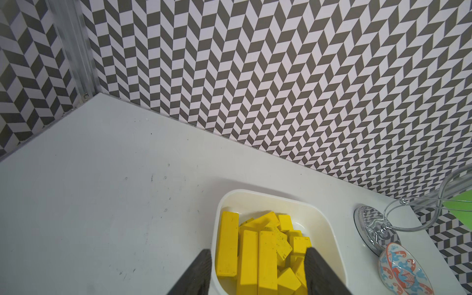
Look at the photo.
How far ahead along the tool axis is the white tray at <268, 196> from the TCP?
=> 207 mm
In which direction and by how much should the end effector translate sideways to align with the white tray at <268, 196>?
=> right: 41 mm
